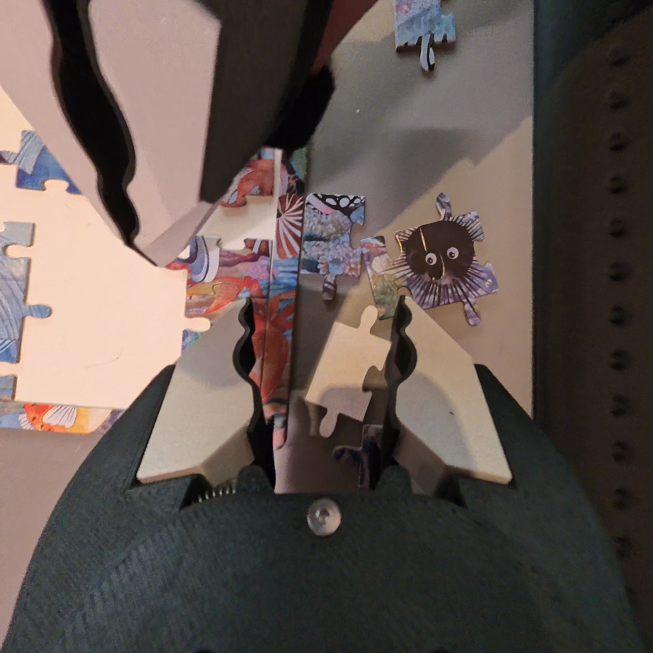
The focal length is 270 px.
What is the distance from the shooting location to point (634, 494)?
12.8 cm

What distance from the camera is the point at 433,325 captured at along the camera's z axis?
0.108m

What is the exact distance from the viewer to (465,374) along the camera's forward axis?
8.5 cm

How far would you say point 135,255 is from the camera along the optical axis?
15.8 centimetres

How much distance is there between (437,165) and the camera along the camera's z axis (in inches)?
6.18

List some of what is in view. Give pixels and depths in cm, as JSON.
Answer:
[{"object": "dark perforated panel", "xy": [593, 247], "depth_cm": 13.5}]

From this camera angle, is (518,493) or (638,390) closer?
(518,493)

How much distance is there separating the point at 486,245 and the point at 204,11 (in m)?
0.155

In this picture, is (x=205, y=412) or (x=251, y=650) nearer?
(x=251, y=650)

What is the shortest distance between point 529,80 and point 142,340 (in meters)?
0.267

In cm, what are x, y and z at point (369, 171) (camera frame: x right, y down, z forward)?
(2.5, -8.9, 15.8)

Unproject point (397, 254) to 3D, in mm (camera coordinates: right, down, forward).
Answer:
(41, -41, 156)

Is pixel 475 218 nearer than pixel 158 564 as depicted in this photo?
No

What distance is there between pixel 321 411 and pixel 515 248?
143 mm

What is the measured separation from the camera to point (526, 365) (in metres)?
0.152

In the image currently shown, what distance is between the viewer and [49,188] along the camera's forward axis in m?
0.161

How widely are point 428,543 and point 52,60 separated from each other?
0.413ft

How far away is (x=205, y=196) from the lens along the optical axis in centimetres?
7.6
